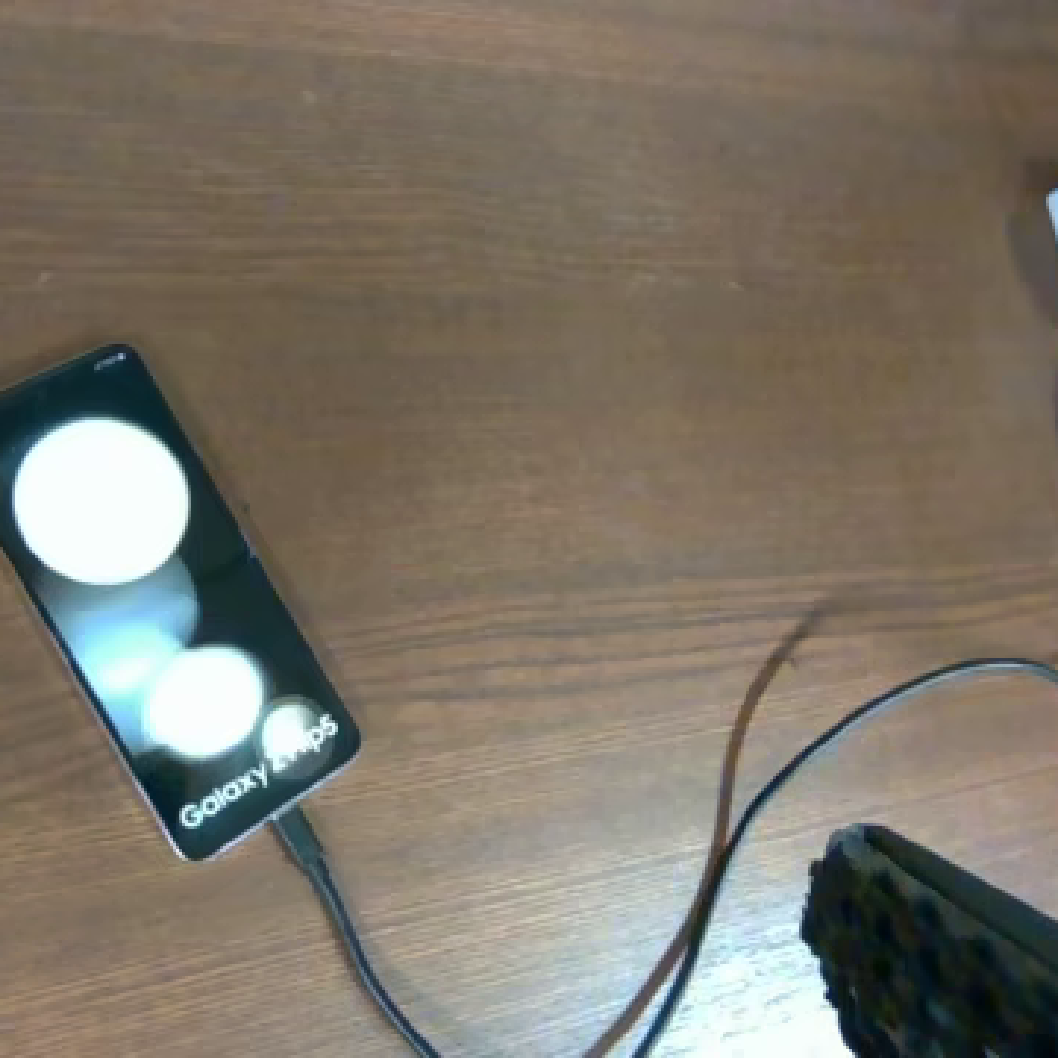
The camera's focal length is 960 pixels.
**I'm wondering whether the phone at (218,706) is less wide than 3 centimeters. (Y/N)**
N

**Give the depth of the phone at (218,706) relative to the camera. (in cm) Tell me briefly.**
The distance from the camera to the phone at (218,706) is 31 centimeters.

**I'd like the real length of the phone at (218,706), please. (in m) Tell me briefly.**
The estimated length of the phone at (218,706) is 0.16 meters.

